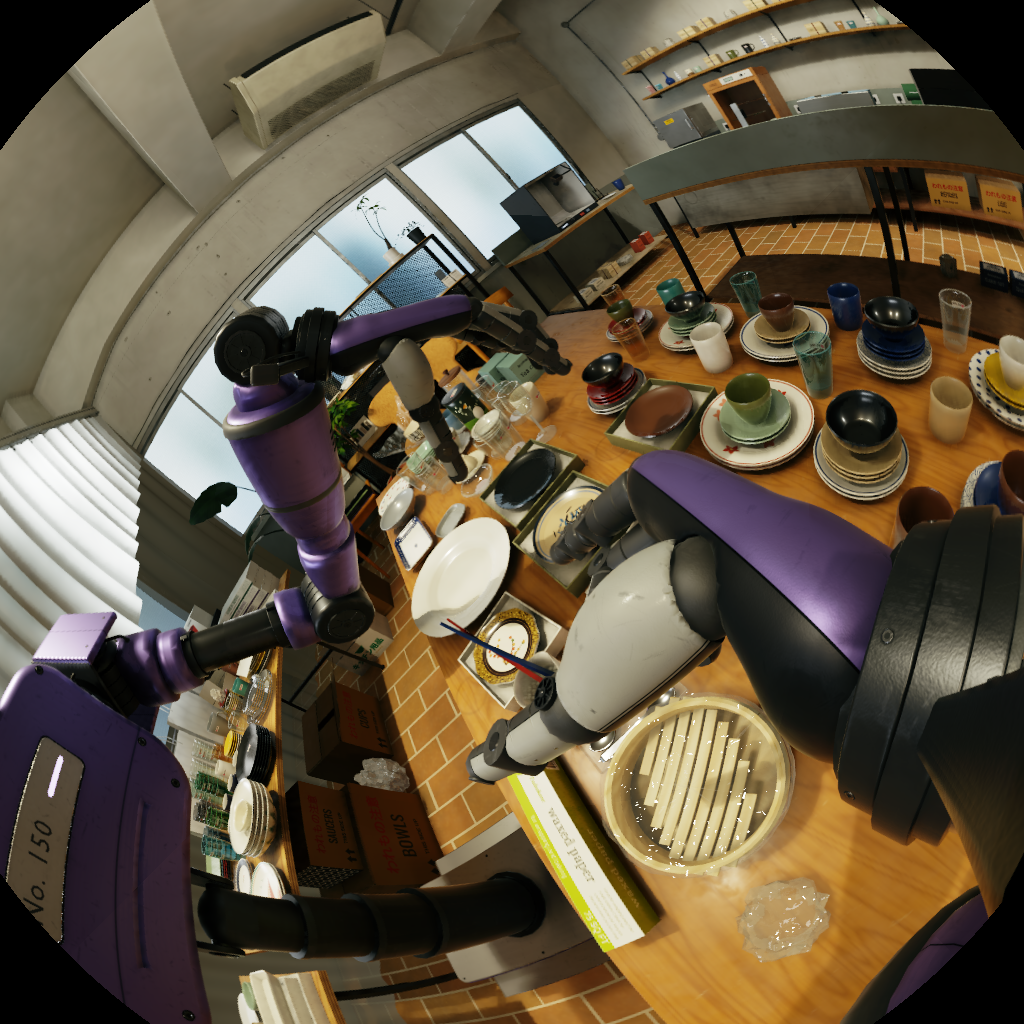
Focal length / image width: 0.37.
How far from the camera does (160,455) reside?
2.309m

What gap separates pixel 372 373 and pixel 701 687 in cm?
310.8

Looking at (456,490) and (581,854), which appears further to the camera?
(456,490)

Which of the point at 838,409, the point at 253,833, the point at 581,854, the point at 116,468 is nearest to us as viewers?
the point at 581,854

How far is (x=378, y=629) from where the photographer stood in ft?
6.704

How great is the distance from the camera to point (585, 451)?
0.789 m

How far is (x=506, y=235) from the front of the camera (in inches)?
117.19

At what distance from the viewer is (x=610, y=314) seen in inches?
36.11

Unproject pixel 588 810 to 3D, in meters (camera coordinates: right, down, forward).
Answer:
(0.095, 0.371, 0.360)

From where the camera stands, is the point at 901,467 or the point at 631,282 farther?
the point at 631,282

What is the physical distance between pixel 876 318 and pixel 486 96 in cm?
433.5

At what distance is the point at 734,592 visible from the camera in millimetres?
95

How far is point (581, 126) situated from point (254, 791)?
564.3 centimetres

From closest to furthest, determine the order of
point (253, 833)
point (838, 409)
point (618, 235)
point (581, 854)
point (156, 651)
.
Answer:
point (581, 854) < point (838, 409) < point (156, 651) < point (253, 833) < point (618, 235)

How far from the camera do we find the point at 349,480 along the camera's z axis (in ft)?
7.581

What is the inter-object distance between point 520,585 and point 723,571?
59.2cm

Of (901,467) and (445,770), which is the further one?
(445,770)

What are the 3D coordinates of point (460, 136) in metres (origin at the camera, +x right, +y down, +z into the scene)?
(-0.497, -3.622, 2.331)

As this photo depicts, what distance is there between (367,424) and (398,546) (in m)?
2.213

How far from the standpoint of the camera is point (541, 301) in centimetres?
333.0

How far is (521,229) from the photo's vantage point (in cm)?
276.4

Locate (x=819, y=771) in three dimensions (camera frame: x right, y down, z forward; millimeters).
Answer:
(314, 265, 228)

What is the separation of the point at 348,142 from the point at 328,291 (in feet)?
4.928
